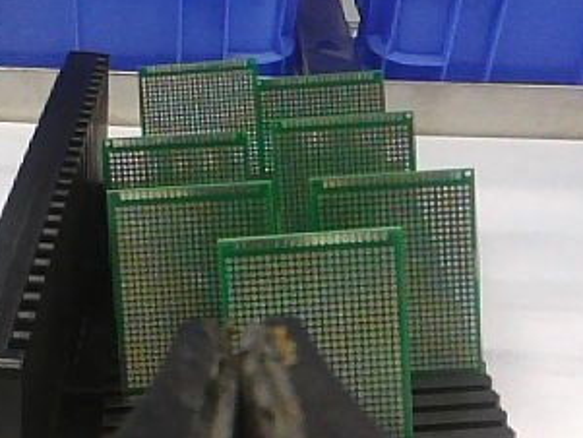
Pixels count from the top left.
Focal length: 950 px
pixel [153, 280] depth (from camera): 0.350 meters
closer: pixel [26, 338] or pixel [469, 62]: pixel [26, 338]
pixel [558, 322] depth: 0.456 meters
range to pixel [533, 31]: 0.611 meters
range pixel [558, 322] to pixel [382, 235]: 0.178 meters
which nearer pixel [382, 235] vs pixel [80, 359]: pixel [382, 235]
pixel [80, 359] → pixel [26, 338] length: 0.111 meters
